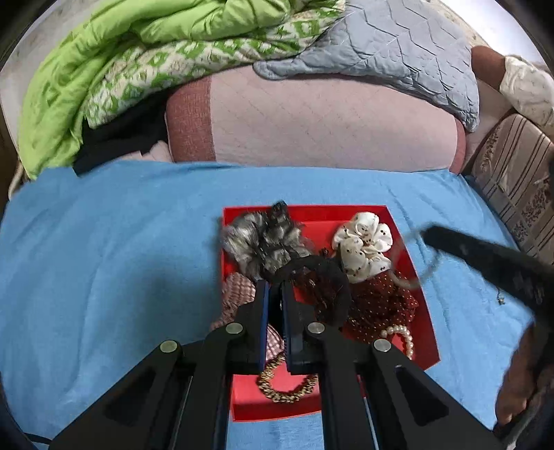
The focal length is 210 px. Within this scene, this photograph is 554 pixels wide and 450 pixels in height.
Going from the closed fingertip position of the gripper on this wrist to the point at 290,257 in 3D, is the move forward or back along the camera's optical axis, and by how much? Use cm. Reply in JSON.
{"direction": "forward", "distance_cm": 8.4}

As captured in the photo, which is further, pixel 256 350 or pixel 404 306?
pixel 404 306

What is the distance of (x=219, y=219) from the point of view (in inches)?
11.35

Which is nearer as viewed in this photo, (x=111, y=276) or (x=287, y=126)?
(x=111, y=276)

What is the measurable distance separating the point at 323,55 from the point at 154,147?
377 mm

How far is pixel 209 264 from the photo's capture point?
0.802 ft

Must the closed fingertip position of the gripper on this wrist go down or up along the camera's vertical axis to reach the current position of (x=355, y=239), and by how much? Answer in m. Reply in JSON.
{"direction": "up", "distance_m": 0.025}

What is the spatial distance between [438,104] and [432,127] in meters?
0.077

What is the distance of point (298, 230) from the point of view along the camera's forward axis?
245 millimetres

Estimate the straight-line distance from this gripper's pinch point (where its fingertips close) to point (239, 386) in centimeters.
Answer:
12.5

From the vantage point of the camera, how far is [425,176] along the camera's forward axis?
1.419ft

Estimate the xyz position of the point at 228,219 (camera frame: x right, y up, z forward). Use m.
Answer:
(-0.057, 0.014, 0.256)

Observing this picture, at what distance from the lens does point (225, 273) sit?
0.210 metres

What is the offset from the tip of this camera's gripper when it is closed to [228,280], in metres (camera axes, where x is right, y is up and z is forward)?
(-0.043, -0.011, 0.058)

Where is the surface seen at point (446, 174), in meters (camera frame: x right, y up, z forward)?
(0.476, 0.159, 0.438)

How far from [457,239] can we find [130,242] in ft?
1.150

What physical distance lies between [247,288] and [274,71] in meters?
0.339

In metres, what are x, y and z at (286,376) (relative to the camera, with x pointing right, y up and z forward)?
(0.011, -0.143, 0.176)

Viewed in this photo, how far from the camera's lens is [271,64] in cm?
28.0

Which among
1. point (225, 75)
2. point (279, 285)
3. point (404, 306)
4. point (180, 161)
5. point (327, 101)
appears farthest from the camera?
point (180, 161)

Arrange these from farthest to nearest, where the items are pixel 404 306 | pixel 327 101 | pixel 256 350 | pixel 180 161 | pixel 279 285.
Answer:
1. pixel 180 161
2. pixel 327 101
3. pixel 404 306
4. pixel 279 285
5. pixel 256 350

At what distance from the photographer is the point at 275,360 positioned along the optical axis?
18.0cm

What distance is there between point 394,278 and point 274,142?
29.7cm

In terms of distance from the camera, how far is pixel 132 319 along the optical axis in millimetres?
186

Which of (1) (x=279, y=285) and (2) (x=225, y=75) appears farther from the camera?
(2) (x=225, y=75)

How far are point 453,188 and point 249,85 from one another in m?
0.542

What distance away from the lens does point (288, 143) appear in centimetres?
36.7
